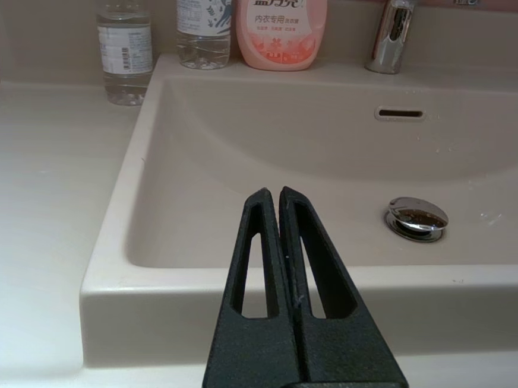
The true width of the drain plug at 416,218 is 6.3 centimetres.
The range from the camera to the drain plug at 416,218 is 42.2 centimetres.
